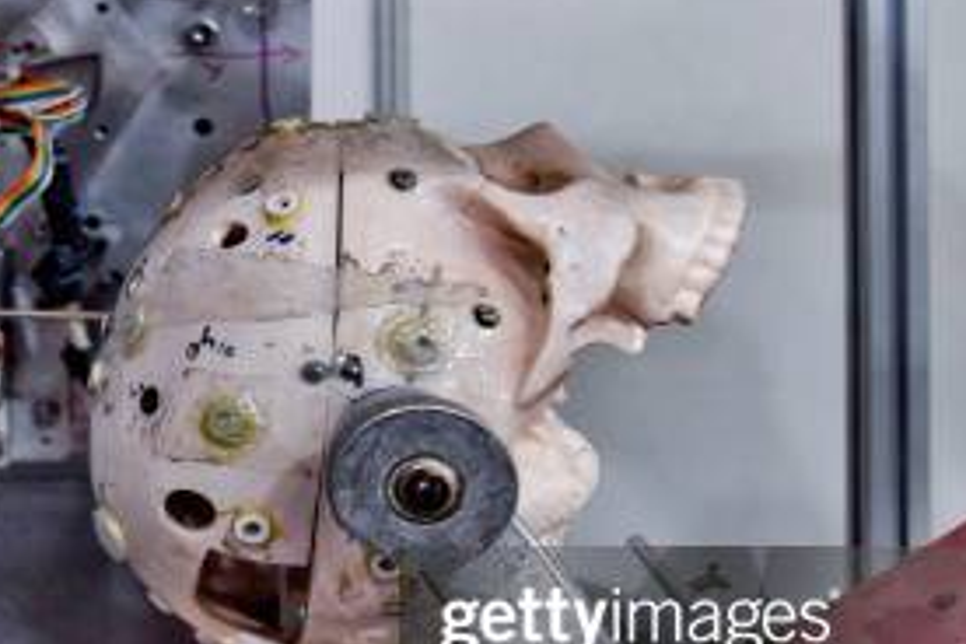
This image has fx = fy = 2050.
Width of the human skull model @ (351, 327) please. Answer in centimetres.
about 13.7 cm
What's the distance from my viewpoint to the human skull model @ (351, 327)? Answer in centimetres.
about 54.7 cm
